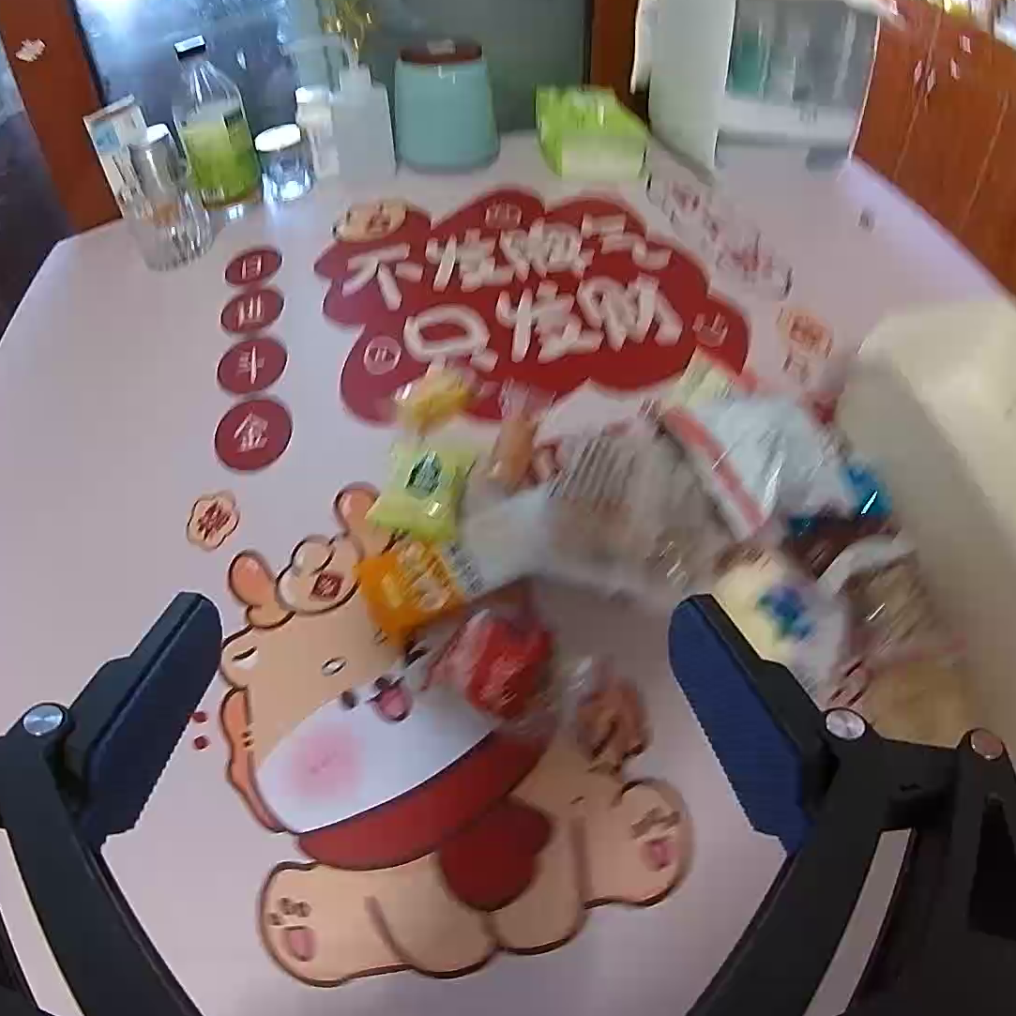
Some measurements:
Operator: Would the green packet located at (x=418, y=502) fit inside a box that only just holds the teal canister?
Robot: Yes.
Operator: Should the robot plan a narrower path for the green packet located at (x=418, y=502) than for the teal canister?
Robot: Yes.
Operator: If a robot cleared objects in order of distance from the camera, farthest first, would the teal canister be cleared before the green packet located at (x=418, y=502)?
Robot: Yes.
